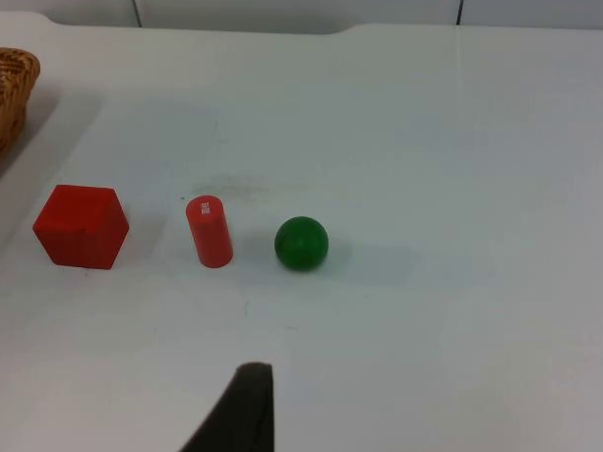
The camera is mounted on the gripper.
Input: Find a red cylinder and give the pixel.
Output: (211, 232)
